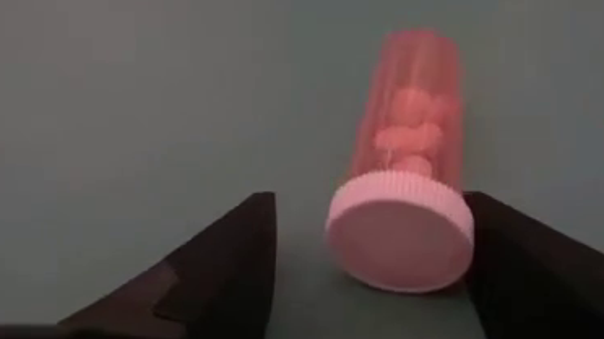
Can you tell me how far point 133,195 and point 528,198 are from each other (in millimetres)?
96

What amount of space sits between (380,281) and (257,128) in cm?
6.1

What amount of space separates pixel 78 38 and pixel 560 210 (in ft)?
0.558

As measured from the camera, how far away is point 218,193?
0.132m

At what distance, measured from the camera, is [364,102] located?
15.2cm

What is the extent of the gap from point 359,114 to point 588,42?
8.0 cm

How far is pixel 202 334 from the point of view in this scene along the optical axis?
64mm

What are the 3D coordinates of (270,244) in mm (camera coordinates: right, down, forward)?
(-6, 14, 98)

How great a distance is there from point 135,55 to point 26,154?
5.1 cm

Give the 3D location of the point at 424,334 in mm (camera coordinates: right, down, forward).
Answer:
(24, 31, 102)

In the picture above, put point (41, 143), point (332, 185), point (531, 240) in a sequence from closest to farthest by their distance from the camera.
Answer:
point (531, 240) → point (332, 185) → point (41, 143)

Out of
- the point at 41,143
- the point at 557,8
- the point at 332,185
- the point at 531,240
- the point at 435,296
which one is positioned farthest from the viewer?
the point at 557,8

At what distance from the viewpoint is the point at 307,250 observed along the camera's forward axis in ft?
0.388

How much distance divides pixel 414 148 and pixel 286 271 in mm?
38

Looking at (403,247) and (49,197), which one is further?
(49,197)

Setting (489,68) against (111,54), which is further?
(111,54)

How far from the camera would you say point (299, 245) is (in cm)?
11.9

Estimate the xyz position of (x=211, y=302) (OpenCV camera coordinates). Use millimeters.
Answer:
(-11, 16, 66)

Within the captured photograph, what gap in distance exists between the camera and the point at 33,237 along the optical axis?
0.128 m

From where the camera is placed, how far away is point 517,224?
3.41 inches

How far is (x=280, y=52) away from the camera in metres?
0.174

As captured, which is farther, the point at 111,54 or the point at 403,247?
the point at 111,54

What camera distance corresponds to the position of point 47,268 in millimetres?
122
